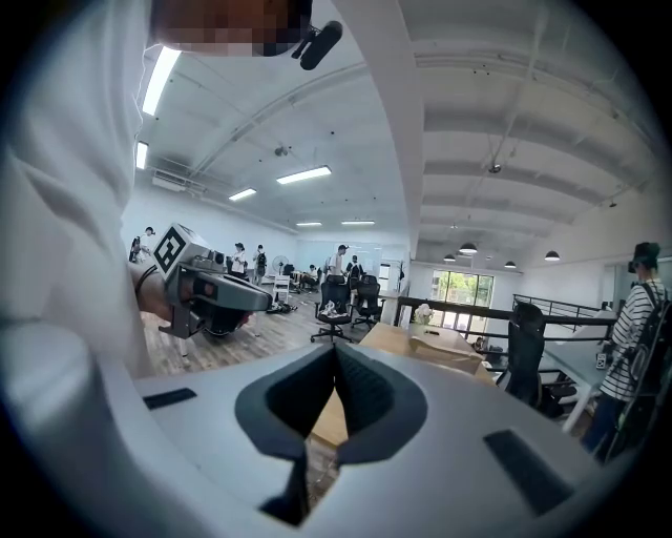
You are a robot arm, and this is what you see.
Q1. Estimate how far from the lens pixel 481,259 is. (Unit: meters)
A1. Roughly 5.161 m

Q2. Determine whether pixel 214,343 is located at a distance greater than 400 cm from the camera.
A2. No

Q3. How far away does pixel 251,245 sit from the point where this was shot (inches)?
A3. Roughly 214.3 in

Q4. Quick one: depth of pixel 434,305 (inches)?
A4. Roughly 52.7 in

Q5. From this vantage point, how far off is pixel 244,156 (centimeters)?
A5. Roughly 301.7 cm

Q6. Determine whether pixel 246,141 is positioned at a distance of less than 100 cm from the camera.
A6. No

